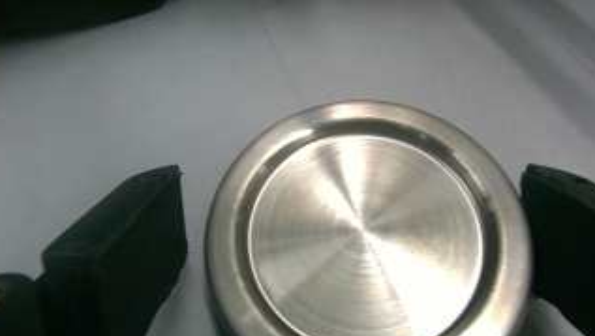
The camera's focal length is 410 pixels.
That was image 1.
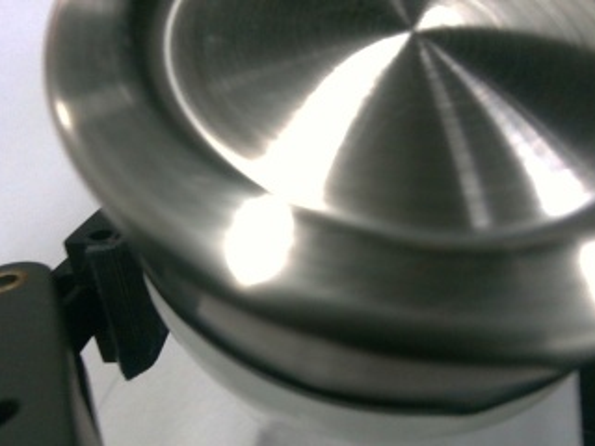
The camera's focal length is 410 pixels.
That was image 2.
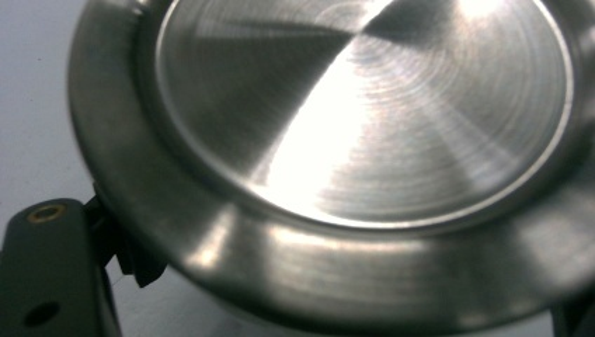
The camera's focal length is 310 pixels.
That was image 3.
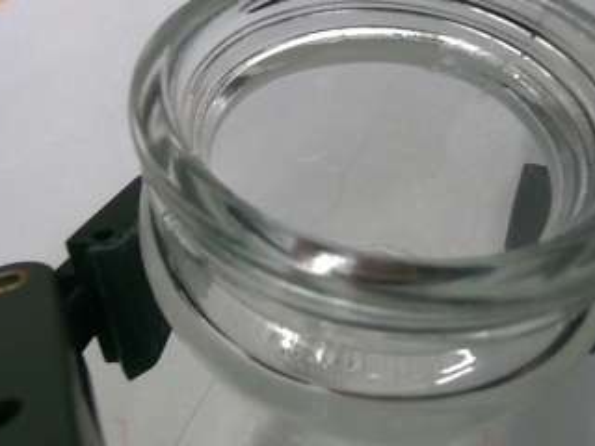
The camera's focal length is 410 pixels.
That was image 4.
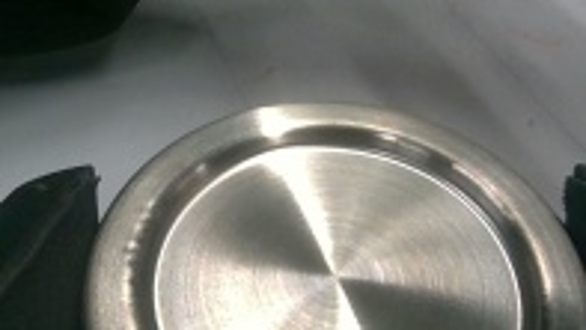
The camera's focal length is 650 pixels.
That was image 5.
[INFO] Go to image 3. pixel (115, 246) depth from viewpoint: 7.8 cm.
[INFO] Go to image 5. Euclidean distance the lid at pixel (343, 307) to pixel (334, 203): 1.5 cm.
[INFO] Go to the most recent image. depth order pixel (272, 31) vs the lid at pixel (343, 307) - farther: Pixel (272, 31).
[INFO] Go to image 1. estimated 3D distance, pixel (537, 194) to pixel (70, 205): 12.4 cm.
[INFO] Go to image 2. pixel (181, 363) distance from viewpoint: 18.2 cm.
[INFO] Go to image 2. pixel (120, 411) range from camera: 17.1 cm.
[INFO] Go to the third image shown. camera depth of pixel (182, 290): 12.3 cm.
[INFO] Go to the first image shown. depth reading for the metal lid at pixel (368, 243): 9.0 cm.
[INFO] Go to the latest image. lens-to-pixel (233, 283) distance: 7.7 cm.
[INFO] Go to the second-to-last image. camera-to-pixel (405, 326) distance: 7.1 cm.
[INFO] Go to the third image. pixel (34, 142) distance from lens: 15.5 cm.
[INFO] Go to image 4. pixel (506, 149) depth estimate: 24.1 cm.
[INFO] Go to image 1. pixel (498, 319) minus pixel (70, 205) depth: -4.5 cm.
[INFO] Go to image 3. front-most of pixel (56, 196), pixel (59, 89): Pixel (56, 196).
